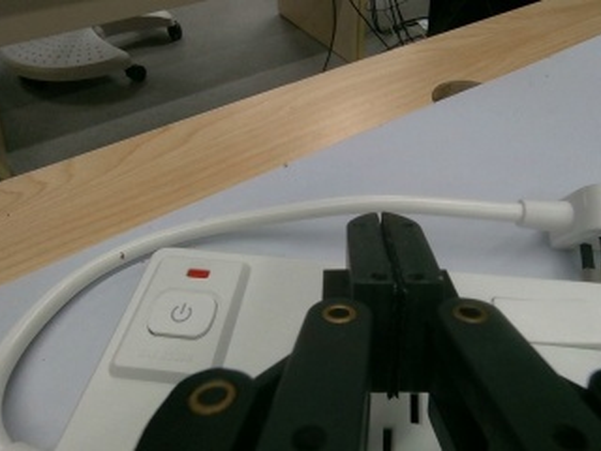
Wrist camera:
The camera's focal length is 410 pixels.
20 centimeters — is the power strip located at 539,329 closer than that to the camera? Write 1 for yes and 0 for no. 1
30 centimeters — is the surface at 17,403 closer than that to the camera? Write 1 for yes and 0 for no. 1
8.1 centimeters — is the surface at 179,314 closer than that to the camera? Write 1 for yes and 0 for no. 0
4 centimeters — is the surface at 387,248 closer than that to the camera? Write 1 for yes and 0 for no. 0
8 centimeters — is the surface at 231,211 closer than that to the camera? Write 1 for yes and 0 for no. 0
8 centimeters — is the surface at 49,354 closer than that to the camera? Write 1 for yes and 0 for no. 0
